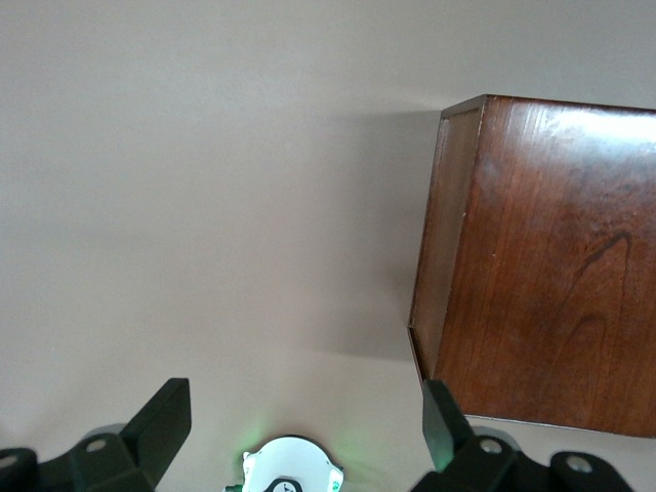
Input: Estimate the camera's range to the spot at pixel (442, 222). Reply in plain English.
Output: The spot at pixel (442, 222) sits 48.5 centimeters from the camera.
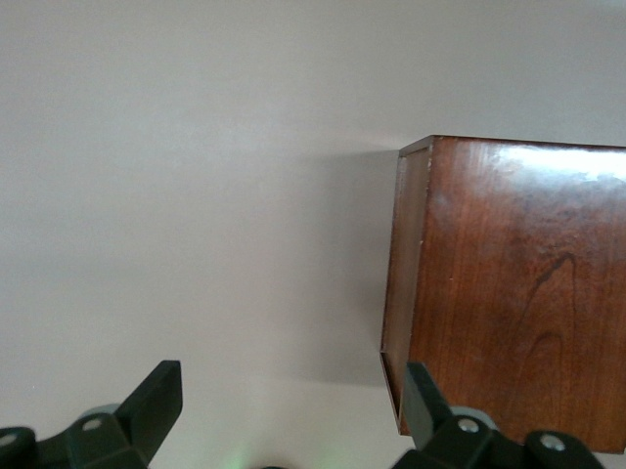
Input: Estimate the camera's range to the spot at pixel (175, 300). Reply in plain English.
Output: The spot at pixel (175, 300) sits 65.5 centimeters from the camera.
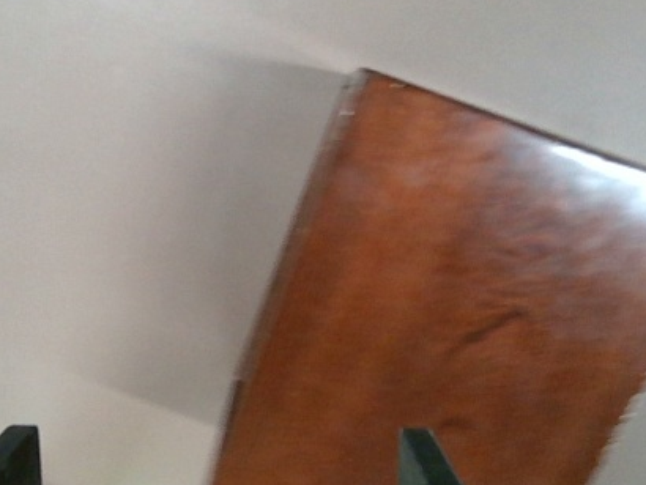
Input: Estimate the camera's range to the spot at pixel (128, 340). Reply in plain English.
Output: The spot at pixel (128, 340) sits 65.4 centimeters from the camera.
